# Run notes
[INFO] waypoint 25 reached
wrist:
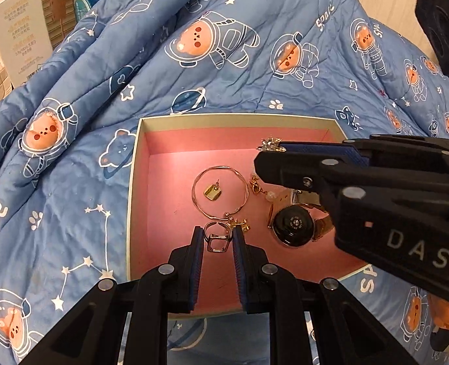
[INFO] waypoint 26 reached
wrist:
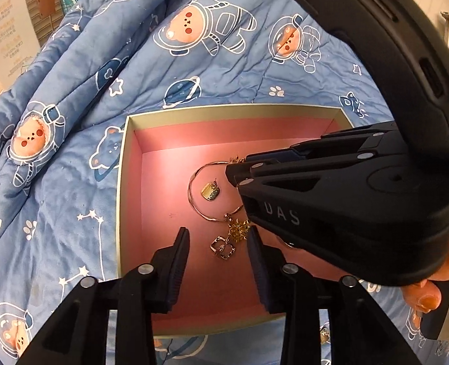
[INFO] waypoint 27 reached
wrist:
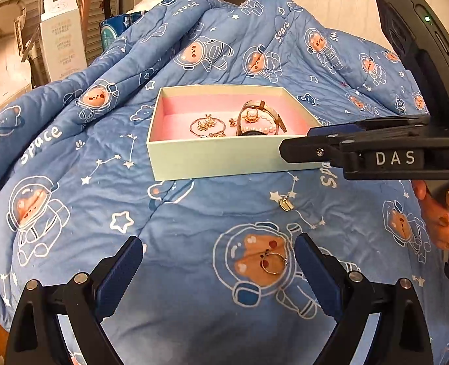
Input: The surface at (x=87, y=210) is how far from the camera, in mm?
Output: 156 mm
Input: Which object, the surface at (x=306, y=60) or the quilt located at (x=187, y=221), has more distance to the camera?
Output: the surface at (x=306, y=60)
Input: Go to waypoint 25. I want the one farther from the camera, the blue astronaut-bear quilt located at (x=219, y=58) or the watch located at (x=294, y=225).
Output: the blue astronaut-bear quilt
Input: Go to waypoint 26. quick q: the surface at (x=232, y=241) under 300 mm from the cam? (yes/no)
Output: yes
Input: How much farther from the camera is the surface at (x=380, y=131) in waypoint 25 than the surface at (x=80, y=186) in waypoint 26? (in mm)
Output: 133 mm
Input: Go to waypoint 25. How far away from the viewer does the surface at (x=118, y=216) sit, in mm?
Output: 152 mm
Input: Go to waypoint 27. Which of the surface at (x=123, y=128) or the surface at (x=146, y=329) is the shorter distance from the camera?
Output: the surface at (x=146, y=329)
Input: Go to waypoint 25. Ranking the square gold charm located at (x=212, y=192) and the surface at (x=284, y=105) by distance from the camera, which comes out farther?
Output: the surface at (x=284, y=105)
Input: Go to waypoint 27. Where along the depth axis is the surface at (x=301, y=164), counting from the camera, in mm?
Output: 222 mm
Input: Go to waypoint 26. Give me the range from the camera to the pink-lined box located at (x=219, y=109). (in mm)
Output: 151 mm
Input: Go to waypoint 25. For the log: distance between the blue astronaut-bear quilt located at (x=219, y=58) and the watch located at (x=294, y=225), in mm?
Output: 204 mm
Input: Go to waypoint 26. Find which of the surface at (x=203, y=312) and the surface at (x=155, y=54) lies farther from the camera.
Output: the surface at (x=155, y=54)
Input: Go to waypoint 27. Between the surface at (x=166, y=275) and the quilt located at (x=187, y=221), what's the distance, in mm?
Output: 52 mm
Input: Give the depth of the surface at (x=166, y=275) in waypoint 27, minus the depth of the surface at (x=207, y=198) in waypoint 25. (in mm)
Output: -44 mm
